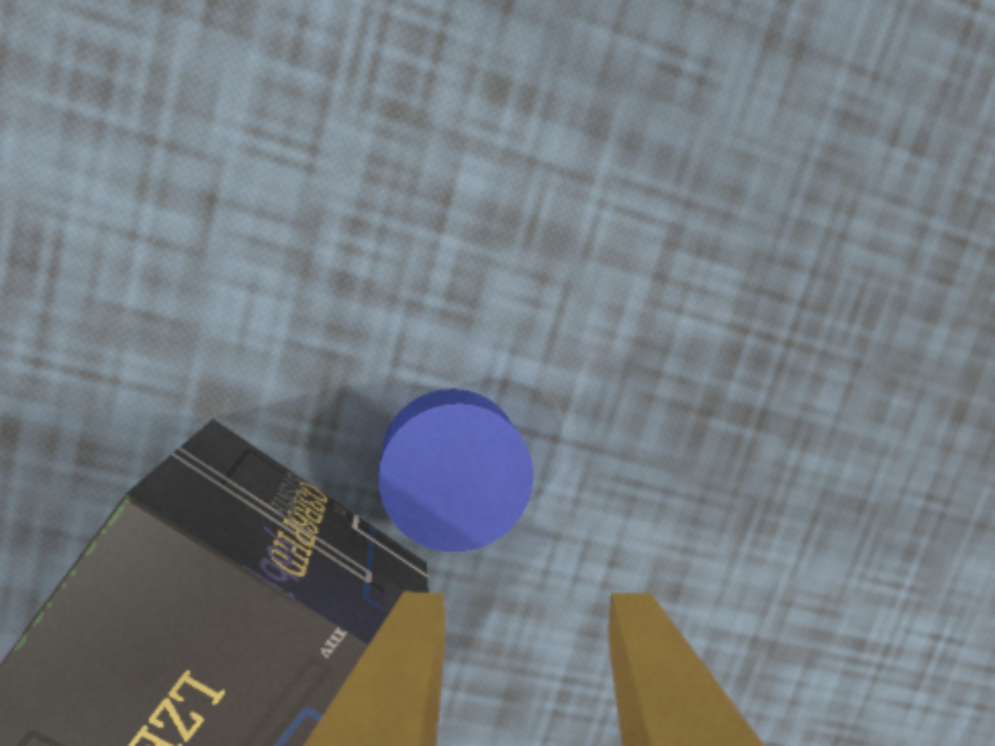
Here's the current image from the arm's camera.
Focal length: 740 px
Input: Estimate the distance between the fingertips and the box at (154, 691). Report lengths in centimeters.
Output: Looks like 9.5 cm.
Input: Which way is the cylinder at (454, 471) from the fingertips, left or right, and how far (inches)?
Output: Roughly 0.8 in left for the cylinder at (454, 471).
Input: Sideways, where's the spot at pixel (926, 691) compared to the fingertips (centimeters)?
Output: Maybe 16.2 cm right.
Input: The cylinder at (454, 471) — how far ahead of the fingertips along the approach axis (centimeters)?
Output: 8.8 cm along the approach axis.
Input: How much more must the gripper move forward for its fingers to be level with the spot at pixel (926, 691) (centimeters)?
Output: 11.3 cm.
